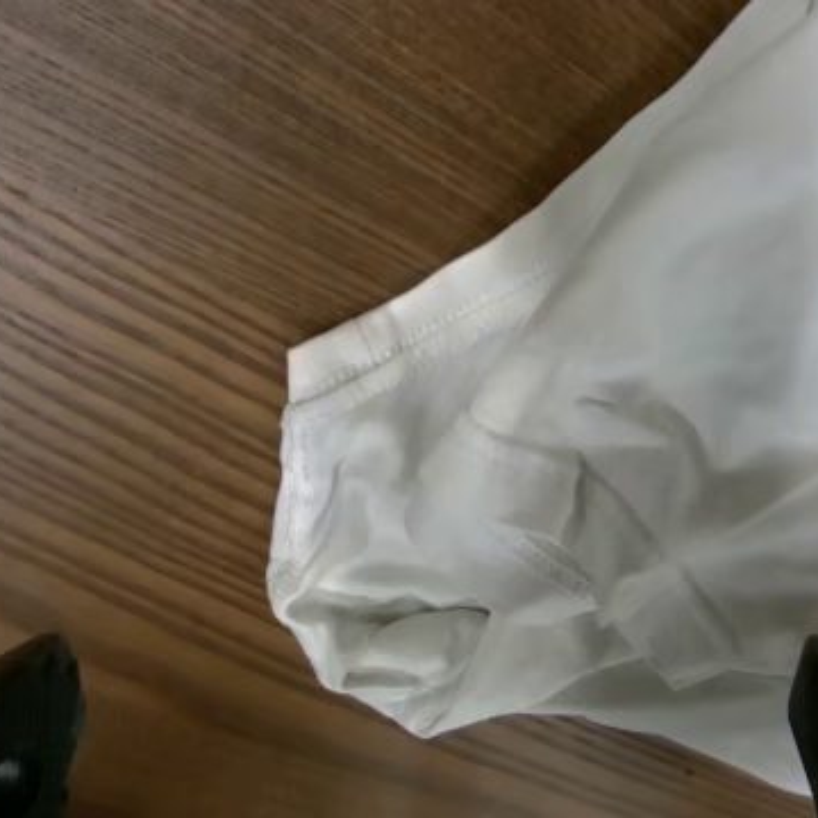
Question: The garment at <755, 416> is to the right of the end effector, true? Yes or no?
Answer: yes

Question: After going 6 centimeters forward, am I still short of the garment at <755, 416>? Yes or no?
Answer: yes

